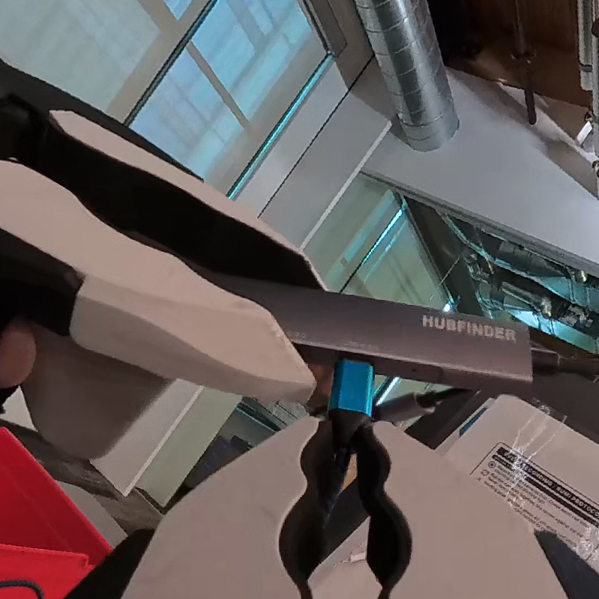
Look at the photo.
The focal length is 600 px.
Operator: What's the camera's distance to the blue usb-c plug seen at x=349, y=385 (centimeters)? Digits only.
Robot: 15
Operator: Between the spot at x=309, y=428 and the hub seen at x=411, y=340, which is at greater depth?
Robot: hub seen at x=411, y=340
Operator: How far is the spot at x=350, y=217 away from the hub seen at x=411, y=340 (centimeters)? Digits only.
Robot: 395
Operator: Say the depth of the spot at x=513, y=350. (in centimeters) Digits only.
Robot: 15
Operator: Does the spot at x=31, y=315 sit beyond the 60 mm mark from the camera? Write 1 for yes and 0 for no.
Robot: 1
